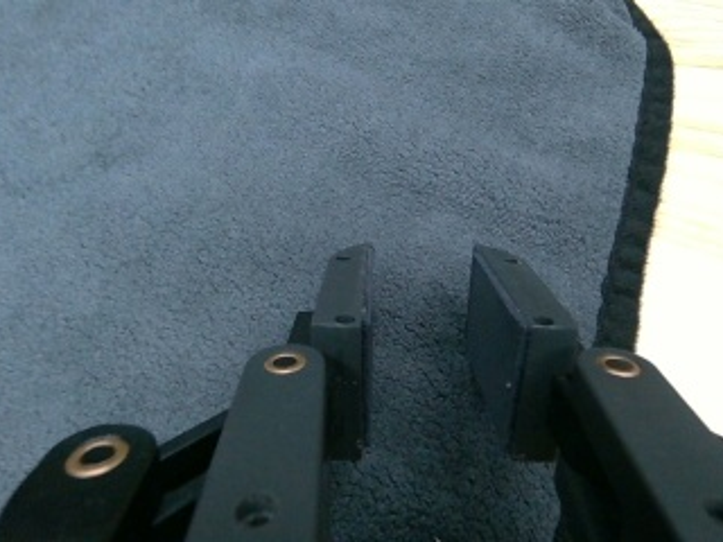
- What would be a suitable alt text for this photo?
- An open black robot gripper points toward a grey-blue fabric with a dark edge on a pale surface.
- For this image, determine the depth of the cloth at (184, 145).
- 6.1 inches
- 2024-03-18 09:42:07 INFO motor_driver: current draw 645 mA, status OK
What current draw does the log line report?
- 645 mA
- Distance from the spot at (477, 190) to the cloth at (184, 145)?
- 3.7 inches
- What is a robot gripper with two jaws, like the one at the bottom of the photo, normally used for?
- It is normally used for grasping, holding and moving objects.
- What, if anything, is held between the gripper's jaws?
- Nothing
